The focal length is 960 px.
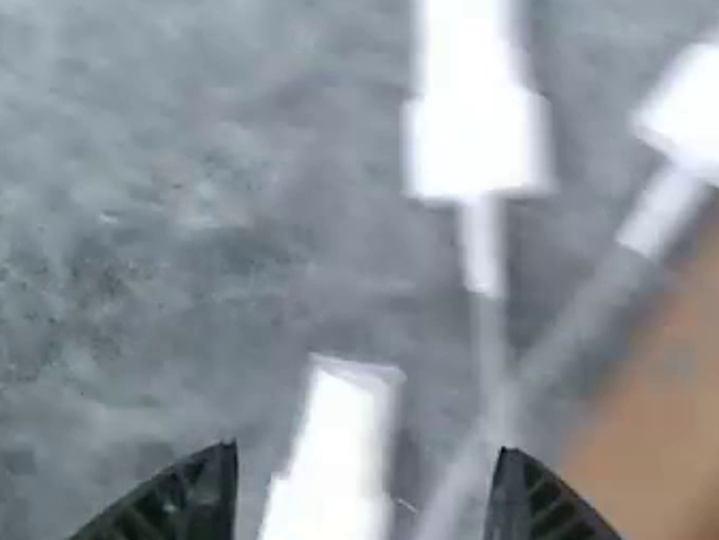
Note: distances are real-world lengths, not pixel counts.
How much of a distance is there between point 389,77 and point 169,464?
0.092 m

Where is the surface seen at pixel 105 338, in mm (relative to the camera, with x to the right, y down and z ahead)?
(-54, 14, 201)

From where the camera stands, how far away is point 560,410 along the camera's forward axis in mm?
200

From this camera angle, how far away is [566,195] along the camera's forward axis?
199 millimetres

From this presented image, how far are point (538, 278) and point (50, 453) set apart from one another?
0.359 feet

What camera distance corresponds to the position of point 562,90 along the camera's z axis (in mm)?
198

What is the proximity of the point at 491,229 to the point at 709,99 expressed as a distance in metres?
0.048

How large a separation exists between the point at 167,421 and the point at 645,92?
119 mm

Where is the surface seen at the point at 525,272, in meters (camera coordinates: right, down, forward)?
(0.034, 0.000, 0.200)

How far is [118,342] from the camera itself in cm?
20.1

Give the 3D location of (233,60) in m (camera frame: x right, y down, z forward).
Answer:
(-0.026, -0.043, 0.199)

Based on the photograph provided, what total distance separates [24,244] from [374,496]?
90mm

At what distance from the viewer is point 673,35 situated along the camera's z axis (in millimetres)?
196

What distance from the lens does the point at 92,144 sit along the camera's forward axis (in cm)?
20.0

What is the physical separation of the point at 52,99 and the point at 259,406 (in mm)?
77

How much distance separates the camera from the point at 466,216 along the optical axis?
19.5 centimetres

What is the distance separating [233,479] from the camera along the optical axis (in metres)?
0.127

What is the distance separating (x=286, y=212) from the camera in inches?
7.85
